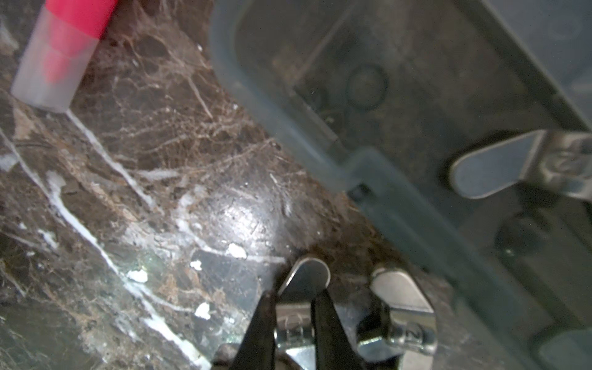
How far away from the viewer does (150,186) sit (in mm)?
99

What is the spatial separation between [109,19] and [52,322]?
165mm

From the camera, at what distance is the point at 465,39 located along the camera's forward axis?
0.070m

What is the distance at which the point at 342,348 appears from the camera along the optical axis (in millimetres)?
62

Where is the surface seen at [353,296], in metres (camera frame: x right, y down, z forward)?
(0.026, 0.049, 0.097)

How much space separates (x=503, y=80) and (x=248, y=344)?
0.381ft

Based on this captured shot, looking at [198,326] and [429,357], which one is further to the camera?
[198,326]

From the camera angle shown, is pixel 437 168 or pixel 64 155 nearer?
pixel 437 168

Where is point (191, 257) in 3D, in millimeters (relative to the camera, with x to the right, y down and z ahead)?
(-52, 35, 104)

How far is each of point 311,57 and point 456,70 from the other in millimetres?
50

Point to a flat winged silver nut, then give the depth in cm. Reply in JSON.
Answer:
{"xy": [307, 275], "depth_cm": 8.9}

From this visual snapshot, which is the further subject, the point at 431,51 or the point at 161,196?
the point at 161,196

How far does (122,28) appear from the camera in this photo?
0.086 meters

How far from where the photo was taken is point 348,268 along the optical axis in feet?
0.309

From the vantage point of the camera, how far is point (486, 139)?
7.5cm

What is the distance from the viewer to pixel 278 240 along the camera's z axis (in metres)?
0.096

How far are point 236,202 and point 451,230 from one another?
0.296ft

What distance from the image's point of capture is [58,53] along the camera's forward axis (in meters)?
0.081
